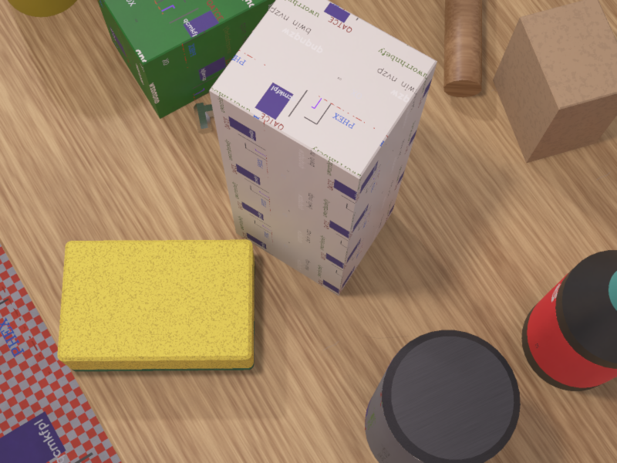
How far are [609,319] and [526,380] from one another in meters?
0.113

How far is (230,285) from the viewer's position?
0.548 m

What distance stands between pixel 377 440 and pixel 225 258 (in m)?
0.137

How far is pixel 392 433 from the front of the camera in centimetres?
44.3

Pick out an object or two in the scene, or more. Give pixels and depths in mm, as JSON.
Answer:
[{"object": "box", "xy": [559, 79], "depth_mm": 542}, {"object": "sponge", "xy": [157, 305], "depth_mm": 543}]

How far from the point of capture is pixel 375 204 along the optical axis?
496 millimetres

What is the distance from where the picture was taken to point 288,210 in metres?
0.491

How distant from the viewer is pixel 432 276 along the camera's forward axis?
1.935 feet

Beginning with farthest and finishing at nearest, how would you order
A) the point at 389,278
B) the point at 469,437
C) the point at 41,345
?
the point at 41,345
the point at 389,278
the point at 469,437

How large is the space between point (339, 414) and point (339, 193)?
187 mm

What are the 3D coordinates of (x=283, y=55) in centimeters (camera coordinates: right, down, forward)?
(-1.1, -7.7, 41.2)

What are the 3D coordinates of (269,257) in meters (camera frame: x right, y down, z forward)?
(-0.024, 0.016, 0.592)

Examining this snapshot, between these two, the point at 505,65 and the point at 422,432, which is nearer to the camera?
the point at 422,432

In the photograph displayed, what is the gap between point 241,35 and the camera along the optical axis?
58.3cm

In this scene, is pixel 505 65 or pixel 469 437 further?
pixel 505 65

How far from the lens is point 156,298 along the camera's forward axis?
1.786ft

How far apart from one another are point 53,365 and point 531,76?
2.989ft

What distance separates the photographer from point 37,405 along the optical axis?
127.0 centimetres
